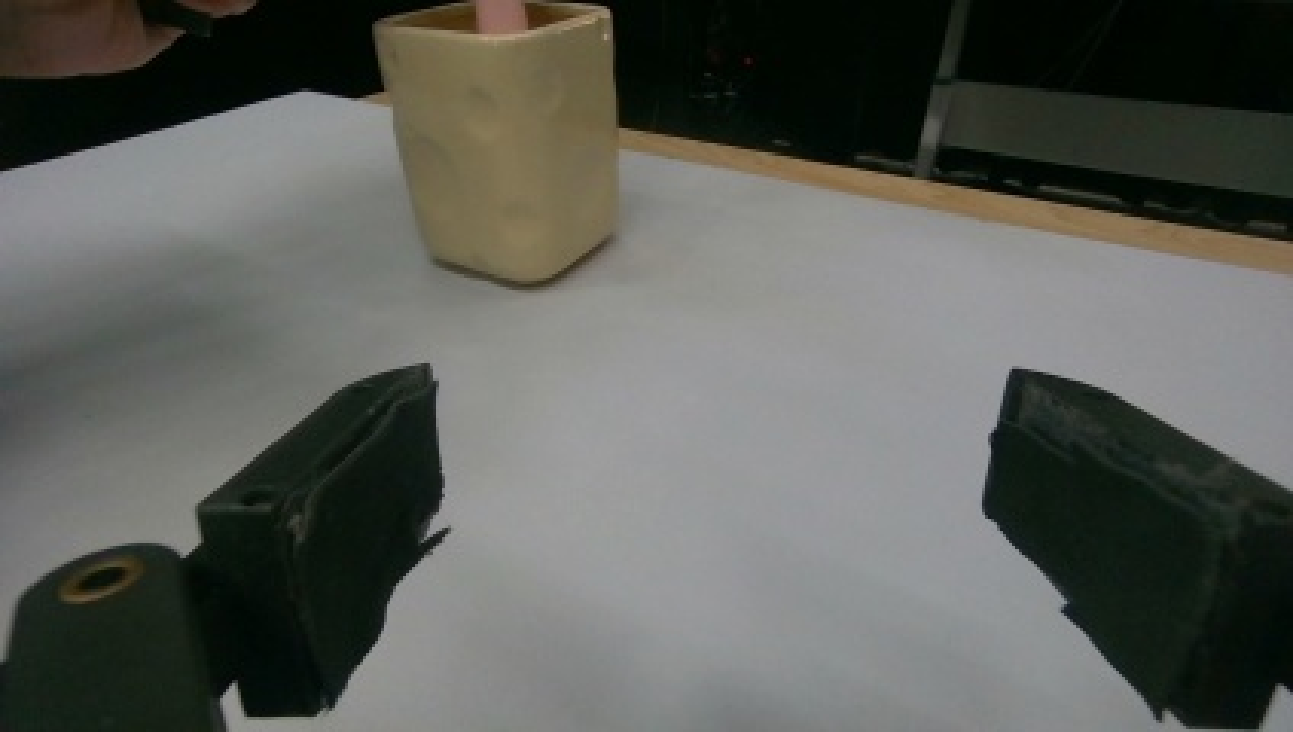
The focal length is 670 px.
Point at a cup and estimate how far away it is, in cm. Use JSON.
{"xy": [504, 144], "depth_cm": 26.6}
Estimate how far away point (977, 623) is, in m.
0.171
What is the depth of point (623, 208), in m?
0.387
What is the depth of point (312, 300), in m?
0.310
